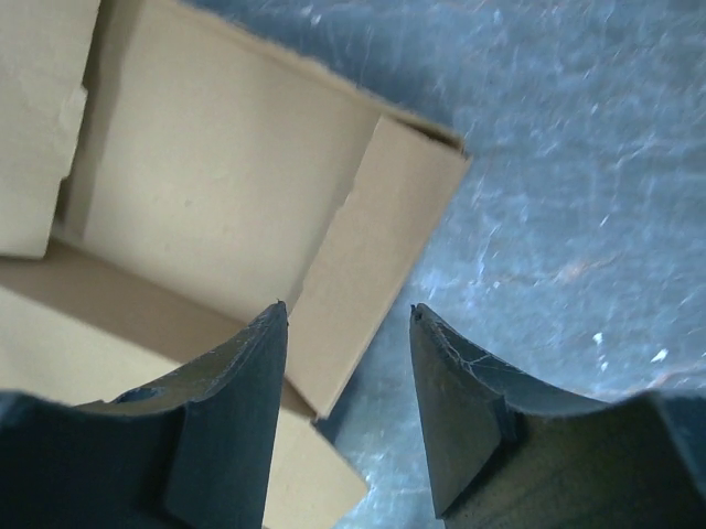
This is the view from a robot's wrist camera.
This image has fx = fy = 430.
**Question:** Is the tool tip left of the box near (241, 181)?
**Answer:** No

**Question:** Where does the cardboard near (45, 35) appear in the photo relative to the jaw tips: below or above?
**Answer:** Above

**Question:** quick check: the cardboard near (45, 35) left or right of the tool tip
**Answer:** left

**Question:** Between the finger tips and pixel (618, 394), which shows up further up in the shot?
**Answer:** The finger tips

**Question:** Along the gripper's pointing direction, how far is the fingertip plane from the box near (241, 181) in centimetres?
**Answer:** 14.4

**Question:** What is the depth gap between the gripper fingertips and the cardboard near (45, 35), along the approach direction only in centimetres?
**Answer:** 15.5

